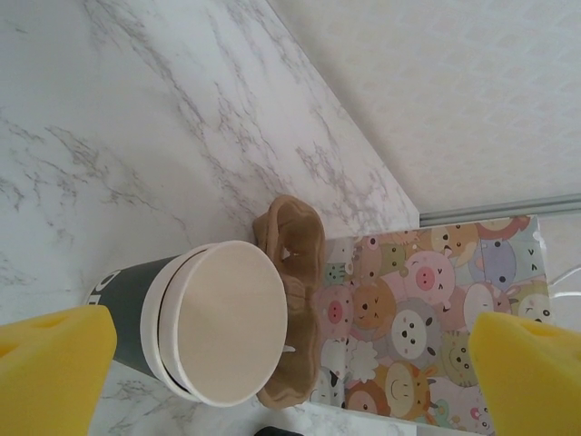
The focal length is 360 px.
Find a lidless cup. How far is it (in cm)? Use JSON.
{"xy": [218, 322], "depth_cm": 23.8}
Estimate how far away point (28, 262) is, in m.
0.226
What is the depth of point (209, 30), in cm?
38.8
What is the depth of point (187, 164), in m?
0.341
